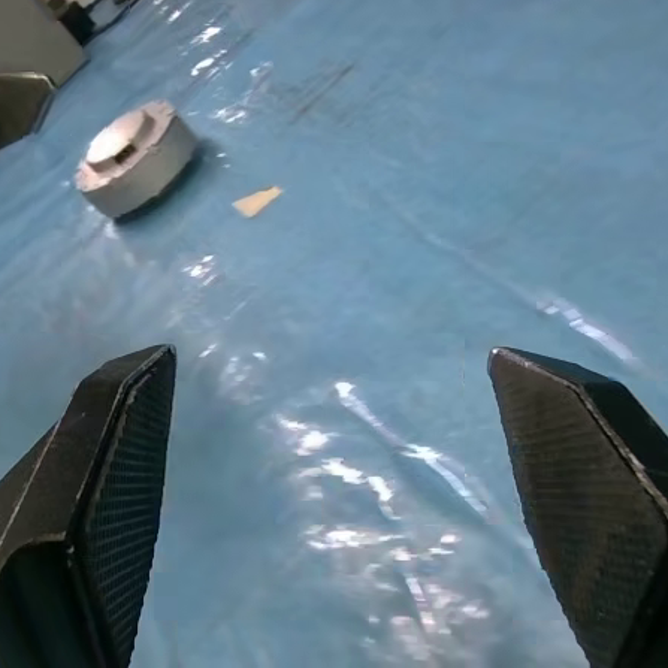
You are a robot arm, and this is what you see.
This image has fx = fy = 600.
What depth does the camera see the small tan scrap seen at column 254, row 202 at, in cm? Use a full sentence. The range from the camera to the small tan scrap seen at column 254, row 202 is 33.5 centimeters.
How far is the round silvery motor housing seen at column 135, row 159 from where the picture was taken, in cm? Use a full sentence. The distance between the lens and the round silvery motor housing seen at column 135, row 159 is 37.1 centimeters.
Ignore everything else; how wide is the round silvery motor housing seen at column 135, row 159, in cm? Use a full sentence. The real width of the round silvery motor housing seen at column 135, row 159 is roughly 8.0 centimeters.
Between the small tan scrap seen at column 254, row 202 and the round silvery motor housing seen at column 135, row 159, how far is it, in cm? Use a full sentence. Going straight from the round silvery motor housing seen at column 135, row 159 to the small tan scrap seen at column 254, row 202 covers 9.1 centimeters.
